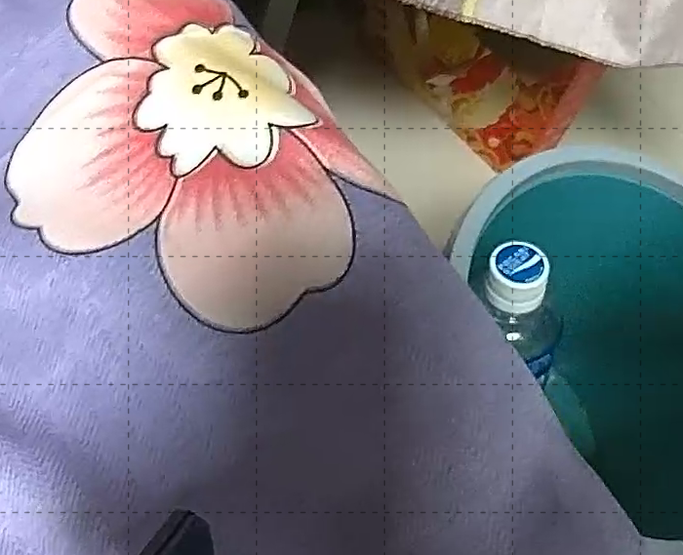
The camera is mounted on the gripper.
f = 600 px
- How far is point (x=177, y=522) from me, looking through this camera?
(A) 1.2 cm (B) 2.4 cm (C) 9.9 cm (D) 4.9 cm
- (C)
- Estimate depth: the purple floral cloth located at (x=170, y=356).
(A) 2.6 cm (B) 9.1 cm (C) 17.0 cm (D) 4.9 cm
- (C)
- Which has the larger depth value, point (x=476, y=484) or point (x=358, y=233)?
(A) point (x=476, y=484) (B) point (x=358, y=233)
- (B)
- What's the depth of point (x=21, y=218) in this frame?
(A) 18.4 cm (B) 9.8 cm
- (A)
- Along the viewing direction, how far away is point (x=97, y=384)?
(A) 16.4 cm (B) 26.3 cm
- (A)
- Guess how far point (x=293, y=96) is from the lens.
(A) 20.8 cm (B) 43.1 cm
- (A)
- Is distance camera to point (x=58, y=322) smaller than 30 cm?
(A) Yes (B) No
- (A)
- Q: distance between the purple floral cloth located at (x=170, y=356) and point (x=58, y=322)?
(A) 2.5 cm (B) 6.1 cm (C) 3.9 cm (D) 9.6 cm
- (C)
